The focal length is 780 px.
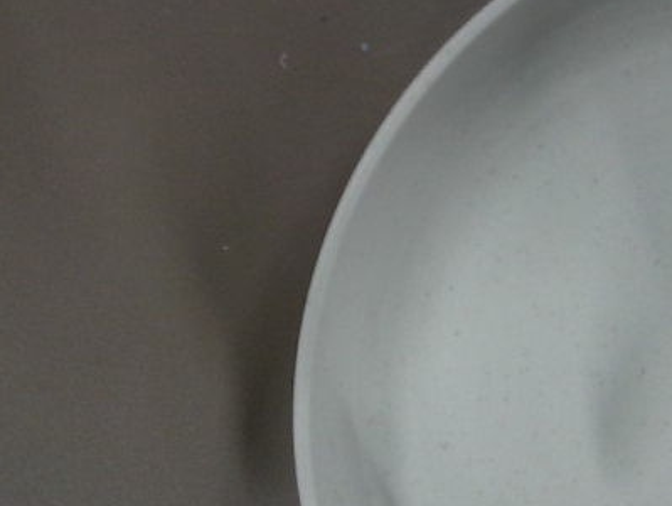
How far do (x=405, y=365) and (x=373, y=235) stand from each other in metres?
0.03

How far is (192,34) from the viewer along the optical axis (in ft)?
0.53

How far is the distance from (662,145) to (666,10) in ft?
0.10

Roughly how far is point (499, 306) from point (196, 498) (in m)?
0.08

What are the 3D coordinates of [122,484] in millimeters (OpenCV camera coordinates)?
(-46, 50, 173)

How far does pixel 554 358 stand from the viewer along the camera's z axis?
176 mm

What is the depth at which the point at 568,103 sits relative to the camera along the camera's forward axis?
16.8cm

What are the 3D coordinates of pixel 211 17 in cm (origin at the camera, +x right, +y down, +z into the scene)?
(-2.6, -4.9, 16.2)

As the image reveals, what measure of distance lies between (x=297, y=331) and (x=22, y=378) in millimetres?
59

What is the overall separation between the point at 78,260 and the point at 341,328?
2.29 inches

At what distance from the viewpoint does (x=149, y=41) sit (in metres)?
0.16

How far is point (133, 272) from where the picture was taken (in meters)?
0.17

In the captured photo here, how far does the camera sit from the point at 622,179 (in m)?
0.17

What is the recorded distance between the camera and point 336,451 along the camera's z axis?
0.16 m

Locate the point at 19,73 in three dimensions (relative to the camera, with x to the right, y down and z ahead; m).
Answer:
(-0.065, -0.037, 0.159)

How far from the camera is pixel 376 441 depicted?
0.557ft

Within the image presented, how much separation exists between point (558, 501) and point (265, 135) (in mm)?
105

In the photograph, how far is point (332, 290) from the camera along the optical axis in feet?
0.48
